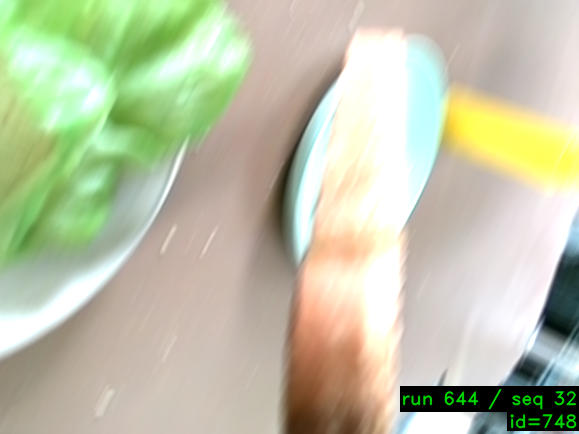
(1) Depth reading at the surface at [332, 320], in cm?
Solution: 11.2 centimetres.
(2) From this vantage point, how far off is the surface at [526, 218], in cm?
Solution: 112.2 centimetres.
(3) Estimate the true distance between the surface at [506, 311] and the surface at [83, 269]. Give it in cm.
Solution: 108.2 centimetres.
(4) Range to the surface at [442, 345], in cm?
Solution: 99.9 centimetres.
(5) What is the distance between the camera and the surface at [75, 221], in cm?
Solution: 32.1 centimetres.
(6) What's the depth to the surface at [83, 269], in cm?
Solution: 35.1 centimetres.
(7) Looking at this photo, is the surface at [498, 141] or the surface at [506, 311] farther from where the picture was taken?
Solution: The surface at [506, 311].
